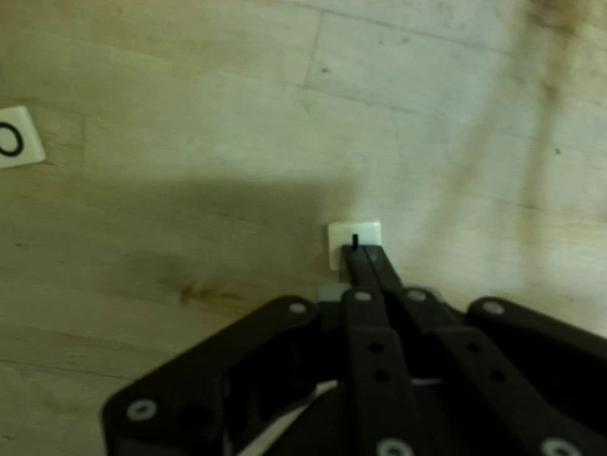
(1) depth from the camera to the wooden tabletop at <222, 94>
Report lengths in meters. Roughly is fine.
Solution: That's 0.15 m.
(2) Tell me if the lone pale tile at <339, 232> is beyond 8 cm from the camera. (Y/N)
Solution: Y
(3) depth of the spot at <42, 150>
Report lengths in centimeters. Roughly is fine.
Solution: 15 cm or so.
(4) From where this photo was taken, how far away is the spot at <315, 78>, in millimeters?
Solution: About 148 mm.
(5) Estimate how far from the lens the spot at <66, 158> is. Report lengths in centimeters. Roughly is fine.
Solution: The spot at <66, 158> sits about 16 cm away.
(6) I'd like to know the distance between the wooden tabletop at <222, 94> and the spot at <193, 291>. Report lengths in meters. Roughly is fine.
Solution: Close to 0.08 m.
